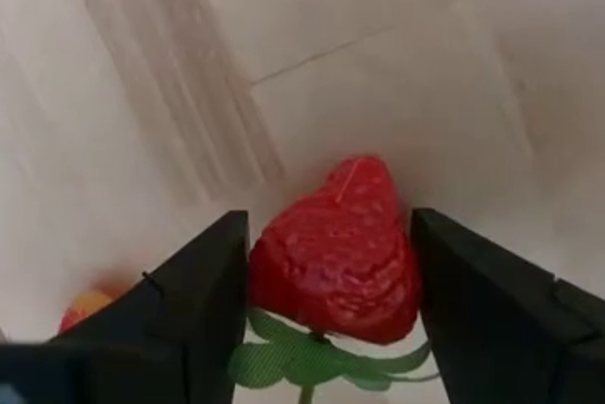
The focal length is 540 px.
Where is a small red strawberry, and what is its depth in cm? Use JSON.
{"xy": [332, 256], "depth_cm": 8.9}
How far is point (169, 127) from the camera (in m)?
0.115
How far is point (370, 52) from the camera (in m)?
0.101
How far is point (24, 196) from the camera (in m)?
0.128
